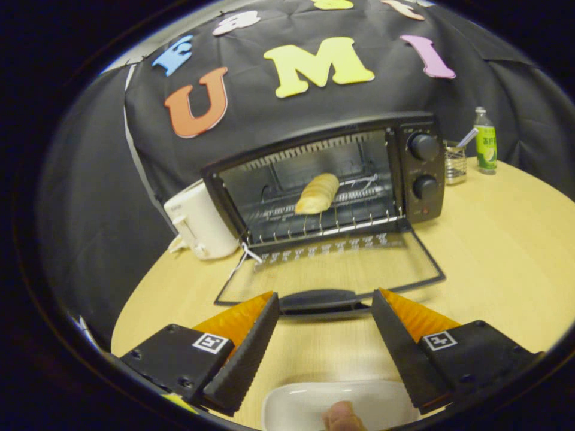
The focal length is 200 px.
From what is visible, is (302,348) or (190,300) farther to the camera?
(190,300)

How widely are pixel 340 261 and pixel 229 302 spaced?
0.172 meters

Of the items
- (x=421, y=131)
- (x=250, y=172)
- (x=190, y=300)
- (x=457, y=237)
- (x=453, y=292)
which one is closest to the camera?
(x=453, y=292)

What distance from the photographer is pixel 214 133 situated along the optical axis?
617 millimetres

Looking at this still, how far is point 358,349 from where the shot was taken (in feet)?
0.435

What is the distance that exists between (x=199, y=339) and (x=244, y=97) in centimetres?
73.6

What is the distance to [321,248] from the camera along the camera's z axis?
0.292 m

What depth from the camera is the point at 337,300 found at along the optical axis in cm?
16.3

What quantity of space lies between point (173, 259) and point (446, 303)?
0.573m

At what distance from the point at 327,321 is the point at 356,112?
629 mm

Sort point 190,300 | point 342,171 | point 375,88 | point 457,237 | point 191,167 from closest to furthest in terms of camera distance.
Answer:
point 457,237
point 190,300
point 342,171
point 375,88
point 191,167

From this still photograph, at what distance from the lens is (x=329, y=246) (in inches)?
11.49

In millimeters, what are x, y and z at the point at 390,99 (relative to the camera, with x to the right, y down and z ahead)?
(307, -447, 464)

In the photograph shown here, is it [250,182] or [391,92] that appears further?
[391,92]

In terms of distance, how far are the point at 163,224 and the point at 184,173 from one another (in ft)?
0.971

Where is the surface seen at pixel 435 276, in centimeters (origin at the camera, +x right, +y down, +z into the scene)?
(16.4, 8.0, 16.5)

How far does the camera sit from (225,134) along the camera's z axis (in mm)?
615

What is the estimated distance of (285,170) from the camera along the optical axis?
459 mm

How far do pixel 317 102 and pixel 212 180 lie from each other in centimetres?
48.3

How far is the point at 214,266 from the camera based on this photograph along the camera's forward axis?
0.358 meters

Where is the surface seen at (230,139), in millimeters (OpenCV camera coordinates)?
(-207, -298, 618)

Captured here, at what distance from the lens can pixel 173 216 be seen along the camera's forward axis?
337mm

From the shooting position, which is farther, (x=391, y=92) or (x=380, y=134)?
(x=391, y=92)
